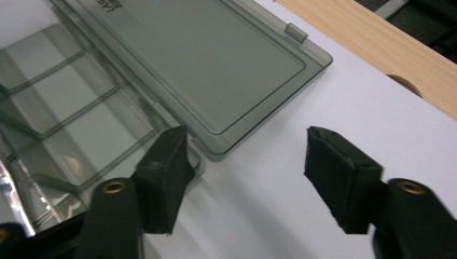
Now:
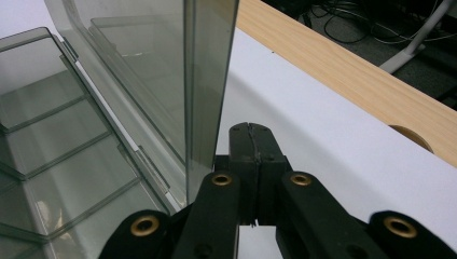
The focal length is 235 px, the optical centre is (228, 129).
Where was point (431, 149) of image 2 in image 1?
[421, 96]
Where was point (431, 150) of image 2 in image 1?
[421, 97]
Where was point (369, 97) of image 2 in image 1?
[367, 47]
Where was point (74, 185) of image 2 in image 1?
[93, 140]
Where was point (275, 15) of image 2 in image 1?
out of view
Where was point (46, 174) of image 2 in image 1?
[63, 132]
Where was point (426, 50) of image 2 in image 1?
out of view
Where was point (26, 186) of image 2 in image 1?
[46, 144]
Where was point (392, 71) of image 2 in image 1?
[386, 18]
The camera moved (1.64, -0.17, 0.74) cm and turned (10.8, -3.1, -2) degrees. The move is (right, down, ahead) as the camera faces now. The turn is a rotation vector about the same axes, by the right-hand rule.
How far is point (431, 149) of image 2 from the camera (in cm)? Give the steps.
In image 1: (421, 96)
Lens distortion: small
With the camera's turn undone = (421, 96) rotated by (-10.8, 3.1, 2) degrees = (442, 147)
Disparity in x = 442 - 431 = 11 px
Pixels from centre = 442 - 228 = 214 px
Depth = (focal length × move right - pixels from centre × move ahead) / disparity = (235 × 1.64 - 214 × 0.74) / 11 = (385.4 - 158.36) / 11 = 227.04 / 11 = 20.6 cm
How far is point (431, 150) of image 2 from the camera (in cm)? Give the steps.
In image 1: (421, 97)
Lens distortion: small
With the camera's turn undone = (421, 97) rotated by (-10.8, 3.1, 2) degrees = (442, 148)
Disparity in x = 442 - 431 = 11 px
Pixels from centre = 442 - 228 = 214 px
Depth = (focal length × move right - pixels from centre × move ahead) / disparity = (235 × 1.64 - 214 × 0.74) / 11 = (385.4 - 158.36) / 11 = 227.04 / 11 = 20.6 cm
